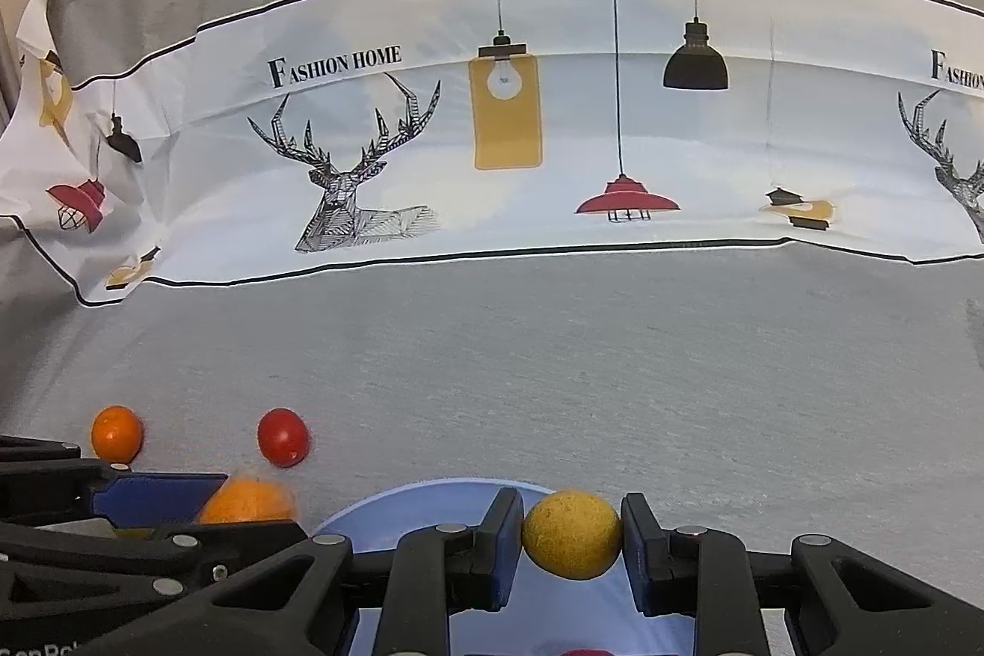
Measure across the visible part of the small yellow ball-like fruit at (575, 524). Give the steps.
Real size ≈ 2.3 cm
Edge pixels: (557, 576), (588, 492)
Size in pixels = sqrt((588 - 557)^2 + (576 - 492)^2) = 90 px
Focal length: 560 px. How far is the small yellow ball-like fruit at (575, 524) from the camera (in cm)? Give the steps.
Depth = focal length * real size / size in pixels = 560 * 2.3 / 90 = 14.3 cm
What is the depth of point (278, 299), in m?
0.385
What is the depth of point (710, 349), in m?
0.336
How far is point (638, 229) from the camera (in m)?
0.418
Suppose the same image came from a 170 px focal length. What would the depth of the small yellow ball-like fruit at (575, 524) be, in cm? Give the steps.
Depth = focal length * real size / size in pixels = 170 * 2.3 / 90 = 4.3 cm
